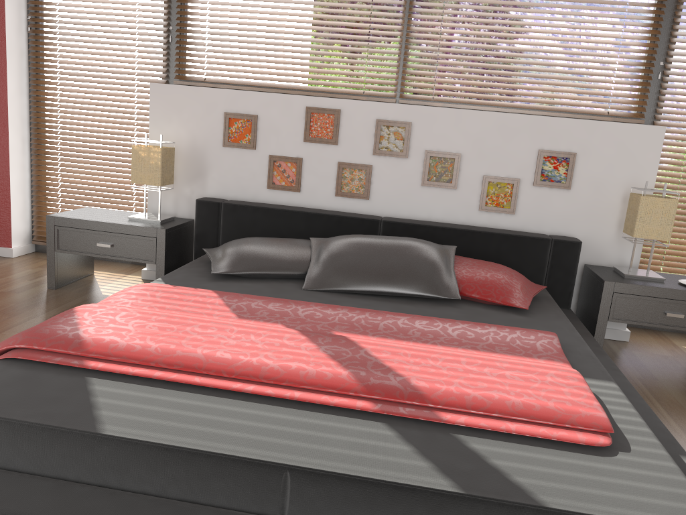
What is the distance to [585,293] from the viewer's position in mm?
3215

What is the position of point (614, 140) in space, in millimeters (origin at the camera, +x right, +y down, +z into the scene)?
(1464, -630, 3201)

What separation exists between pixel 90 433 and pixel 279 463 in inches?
17.4

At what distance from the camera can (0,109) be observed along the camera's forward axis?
3.79 metres

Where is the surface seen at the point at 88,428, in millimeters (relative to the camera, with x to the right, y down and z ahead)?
(-587, 394, 1373)

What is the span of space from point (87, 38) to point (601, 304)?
3499mm

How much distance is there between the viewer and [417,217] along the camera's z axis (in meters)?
3.44

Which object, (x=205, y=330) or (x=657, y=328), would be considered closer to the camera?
(x=205, y=330)

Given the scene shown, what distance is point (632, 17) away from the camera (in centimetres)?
332

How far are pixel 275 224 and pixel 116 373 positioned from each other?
1802 mm

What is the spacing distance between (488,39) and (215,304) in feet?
7.54

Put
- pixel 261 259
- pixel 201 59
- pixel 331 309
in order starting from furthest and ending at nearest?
pixel 201 59 → pixel 261 259 → pixel 331 309

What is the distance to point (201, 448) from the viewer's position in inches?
52.3

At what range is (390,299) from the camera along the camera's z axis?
2.67 m

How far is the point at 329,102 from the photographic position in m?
3.38

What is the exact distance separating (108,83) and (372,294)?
237 centimetres

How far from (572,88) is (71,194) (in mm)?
3276

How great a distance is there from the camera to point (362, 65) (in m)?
3.64

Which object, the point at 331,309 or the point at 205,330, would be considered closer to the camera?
the point at 205,330

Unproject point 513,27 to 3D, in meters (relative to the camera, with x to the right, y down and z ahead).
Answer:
(0.99, -1.33, 3.43)

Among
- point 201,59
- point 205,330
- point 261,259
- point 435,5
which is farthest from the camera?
point 201,59

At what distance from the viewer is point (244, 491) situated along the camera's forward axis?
131 cm

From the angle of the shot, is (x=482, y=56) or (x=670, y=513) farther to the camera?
(x=482, y=56)
